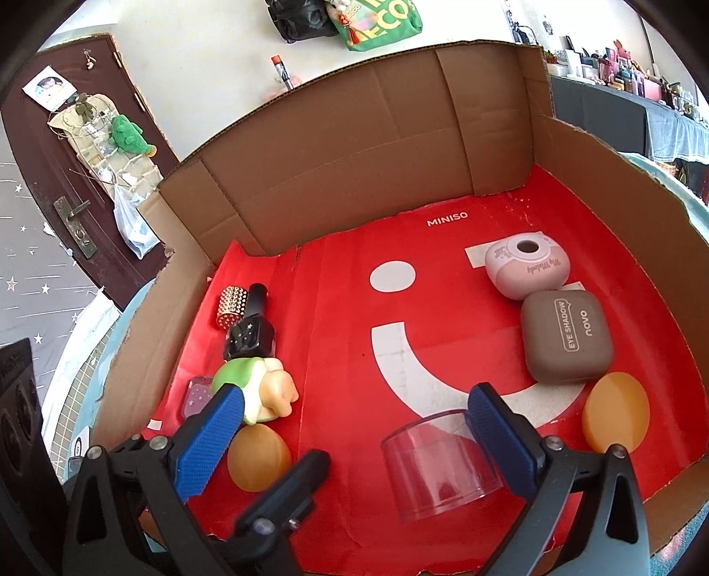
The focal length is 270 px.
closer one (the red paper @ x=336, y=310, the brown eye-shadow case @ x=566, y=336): The brown eye-shadow case
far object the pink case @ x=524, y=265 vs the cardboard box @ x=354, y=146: The cardboard box
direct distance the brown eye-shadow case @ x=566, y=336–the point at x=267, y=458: 15 centimetres
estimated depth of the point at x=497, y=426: 8 centimetres
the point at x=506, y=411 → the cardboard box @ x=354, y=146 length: 20 centimetres
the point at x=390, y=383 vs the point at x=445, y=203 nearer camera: The point at x=390, y=383
